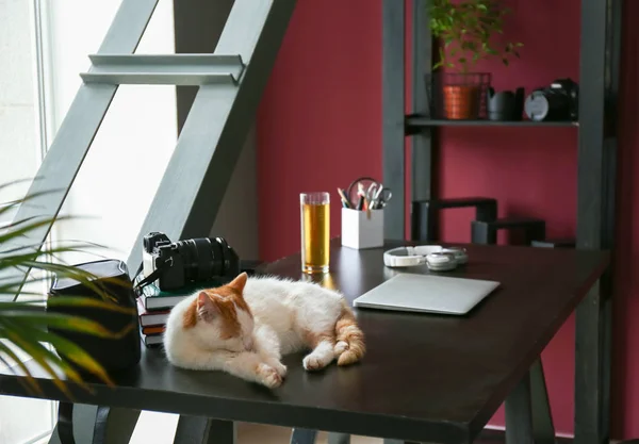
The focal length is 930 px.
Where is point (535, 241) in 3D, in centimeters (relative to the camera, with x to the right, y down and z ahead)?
(80, 7, 346)

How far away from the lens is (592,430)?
3.07m

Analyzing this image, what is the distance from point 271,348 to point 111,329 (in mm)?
239

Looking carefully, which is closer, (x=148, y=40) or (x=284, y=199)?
(x=148, y=40)

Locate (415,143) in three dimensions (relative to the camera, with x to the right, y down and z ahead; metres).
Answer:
(0.40, -0.33, 3.84)

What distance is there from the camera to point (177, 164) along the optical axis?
5.95 feet

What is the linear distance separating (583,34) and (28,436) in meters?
2.45

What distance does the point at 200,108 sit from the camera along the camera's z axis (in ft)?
6.08

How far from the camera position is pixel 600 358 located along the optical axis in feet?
10.8

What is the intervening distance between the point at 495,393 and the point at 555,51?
2.54m

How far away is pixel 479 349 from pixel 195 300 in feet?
1.54

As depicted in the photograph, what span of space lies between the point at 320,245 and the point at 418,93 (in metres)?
1.70

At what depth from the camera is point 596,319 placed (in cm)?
312

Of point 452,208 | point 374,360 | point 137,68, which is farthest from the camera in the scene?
point 452,208

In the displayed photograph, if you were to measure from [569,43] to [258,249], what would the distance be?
158cm

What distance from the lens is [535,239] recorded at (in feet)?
11.8

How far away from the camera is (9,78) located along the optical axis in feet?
10.9

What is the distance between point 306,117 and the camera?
13.1 ft

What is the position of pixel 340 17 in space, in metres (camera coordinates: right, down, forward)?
(0.09, -0.85, 3.87)

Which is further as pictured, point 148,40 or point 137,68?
point 148,40

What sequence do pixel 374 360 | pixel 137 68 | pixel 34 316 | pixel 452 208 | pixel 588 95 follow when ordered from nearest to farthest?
pixel 34 316
pixel 374 360
pixel 137 68
pixel 588 95
pixel 452 208

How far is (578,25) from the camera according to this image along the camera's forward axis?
11.5 feet
